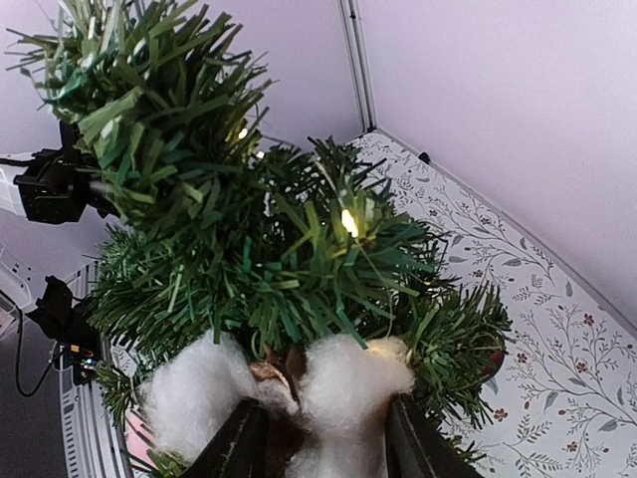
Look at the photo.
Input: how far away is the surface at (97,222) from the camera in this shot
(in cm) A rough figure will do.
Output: Roughly 65 cm.
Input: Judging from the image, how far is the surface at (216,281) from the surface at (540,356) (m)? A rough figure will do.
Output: ~0.43 m
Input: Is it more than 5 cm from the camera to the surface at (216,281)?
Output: yes
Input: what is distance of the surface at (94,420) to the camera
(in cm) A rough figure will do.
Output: The depth is 41 cm.
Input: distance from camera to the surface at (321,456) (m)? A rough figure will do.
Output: It's about 0.08 m away.
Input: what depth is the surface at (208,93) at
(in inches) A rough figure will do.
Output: Estimated at 3 in.
